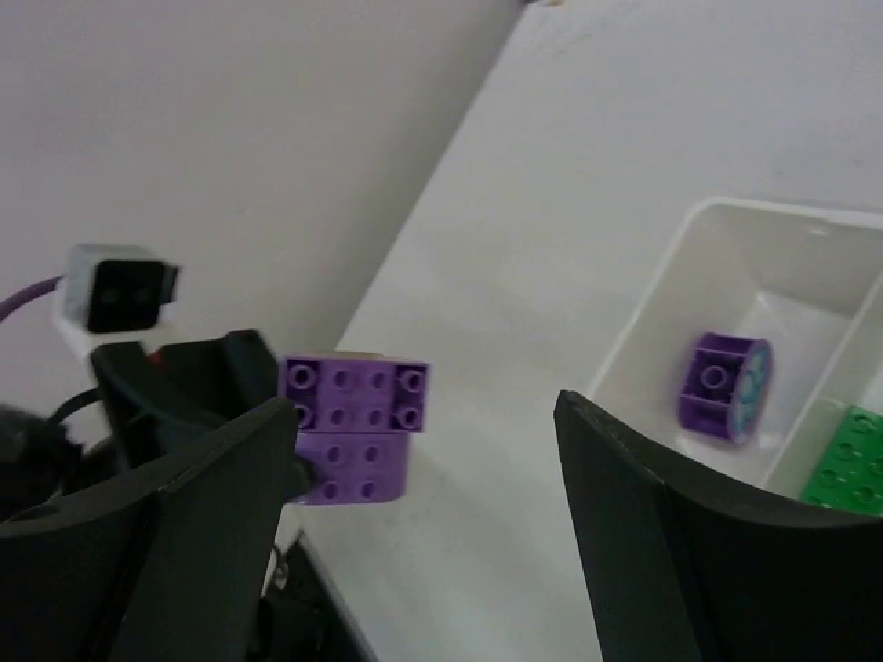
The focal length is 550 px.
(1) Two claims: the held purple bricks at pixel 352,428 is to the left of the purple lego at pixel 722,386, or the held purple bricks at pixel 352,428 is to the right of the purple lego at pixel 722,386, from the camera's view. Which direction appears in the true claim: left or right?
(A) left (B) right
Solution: A
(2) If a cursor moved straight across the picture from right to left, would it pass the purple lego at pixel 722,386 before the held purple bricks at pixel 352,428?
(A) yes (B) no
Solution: A
